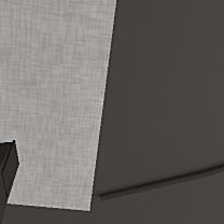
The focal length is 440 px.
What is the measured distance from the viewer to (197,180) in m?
0.422

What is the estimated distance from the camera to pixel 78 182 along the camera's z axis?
0.422 meters

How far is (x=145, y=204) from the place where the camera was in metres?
0.437

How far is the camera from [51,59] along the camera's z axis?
358 millimetres

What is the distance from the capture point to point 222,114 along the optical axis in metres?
0.385
